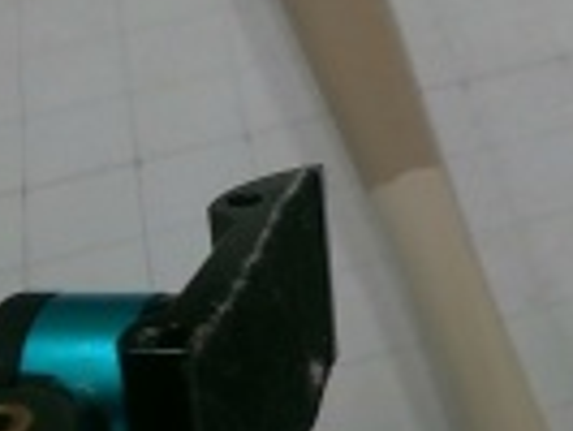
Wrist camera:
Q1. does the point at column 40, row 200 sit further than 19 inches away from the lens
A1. No.

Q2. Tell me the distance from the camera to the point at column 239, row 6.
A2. 9.1 inches.

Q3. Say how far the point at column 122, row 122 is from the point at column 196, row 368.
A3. 6.0 inches.

